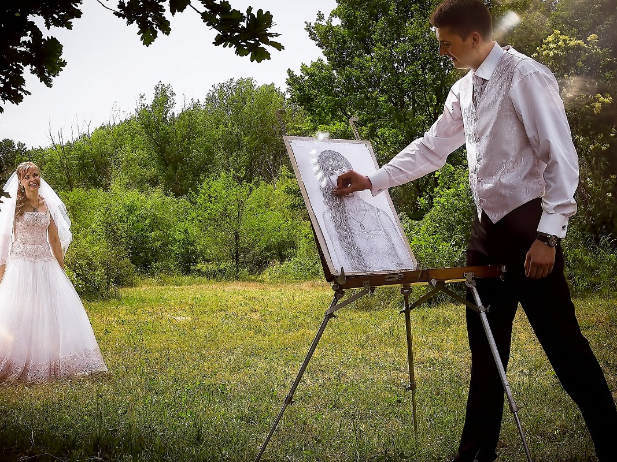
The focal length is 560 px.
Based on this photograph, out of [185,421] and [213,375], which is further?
[213,375]

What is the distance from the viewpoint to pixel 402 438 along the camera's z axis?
10.8 ft

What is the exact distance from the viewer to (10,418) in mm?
3392

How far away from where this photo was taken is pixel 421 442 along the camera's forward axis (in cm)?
328

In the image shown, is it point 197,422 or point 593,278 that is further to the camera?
point 593,278

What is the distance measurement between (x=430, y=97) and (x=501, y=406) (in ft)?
48.8

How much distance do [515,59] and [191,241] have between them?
20.0 meters

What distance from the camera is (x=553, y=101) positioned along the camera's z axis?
2.31 m

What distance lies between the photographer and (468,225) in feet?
32.4

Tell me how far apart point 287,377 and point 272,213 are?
15455 mm

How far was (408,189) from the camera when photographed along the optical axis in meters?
17.7

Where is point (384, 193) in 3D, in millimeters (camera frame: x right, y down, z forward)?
(421, -211, 3150)

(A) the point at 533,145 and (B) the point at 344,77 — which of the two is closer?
(A) the point at 533,145

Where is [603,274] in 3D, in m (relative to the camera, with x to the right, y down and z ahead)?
(4.52, 0.66, 8.72)

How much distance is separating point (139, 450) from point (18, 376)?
247cm

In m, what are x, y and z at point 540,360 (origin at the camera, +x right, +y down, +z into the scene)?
(2.21, 1.24, 5.44)

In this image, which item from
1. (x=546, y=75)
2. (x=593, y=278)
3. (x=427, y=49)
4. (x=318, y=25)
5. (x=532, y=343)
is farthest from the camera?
(x=318, y=25)

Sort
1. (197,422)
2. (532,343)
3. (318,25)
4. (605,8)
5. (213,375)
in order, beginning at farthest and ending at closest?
(318,25) > (605,8) > (532,343) > (213,375) > (197,422)

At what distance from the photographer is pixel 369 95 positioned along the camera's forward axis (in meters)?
17.3

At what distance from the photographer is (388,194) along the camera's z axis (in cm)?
316

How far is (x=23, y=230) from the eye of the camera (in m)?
5.33

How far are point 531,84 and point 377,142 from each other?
1494cm

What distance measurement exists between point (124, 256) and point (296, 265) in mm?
6870
